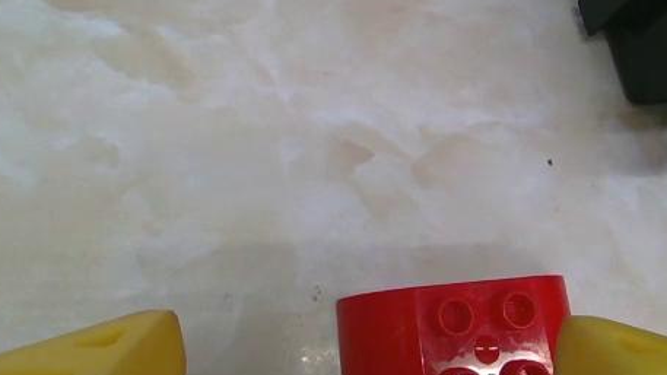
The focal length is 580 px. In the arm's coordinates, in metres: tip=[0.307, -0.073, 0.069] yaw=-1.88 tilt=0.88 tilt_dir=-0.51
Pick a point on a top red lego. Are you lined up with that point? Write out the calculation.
Top red lego: at (448, 355)
Where the gripper would land if it went straight down: (316, 355)
Error right in the image ≈ 0.028 m
Error up in the image ≈ -0.001 m
Image right, in the arm's axes = (cos(yaw), sin(yaw)) = (cos(-1.88), sin(-1.88)) = (-0.304, -0.953)
Image up, in the arm's axes = (-sin(yaw), cos(yaw)) = (0.953, -0.304)
Move = error right × image right + error up × image up = 0.028 × (-0.304, -0.953) + (-0.001) × (0.953, -0.304) = (-0.009, -0.026) m
New position = tip + move = (0.307, -0.073) + (-0.009, -0.026) = (0.298, -0.099) m
Length of the move = √((-0.009)² + (-0.026)²) = 0.028 m
Lined up (within 0.02 m)? 0.028 ≥ 0.02, so no
